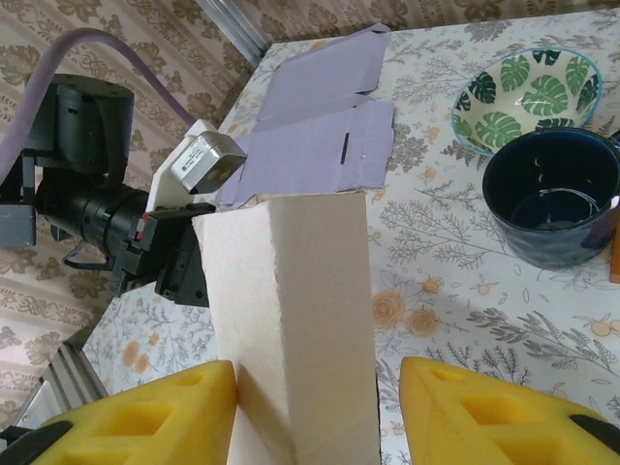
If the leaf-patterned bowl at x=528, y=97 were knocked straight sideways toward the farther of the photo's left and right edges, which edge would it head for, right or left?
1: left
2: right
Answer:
1
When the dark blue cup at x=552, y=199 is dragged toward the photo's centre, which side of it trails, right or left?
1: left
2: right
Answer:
2
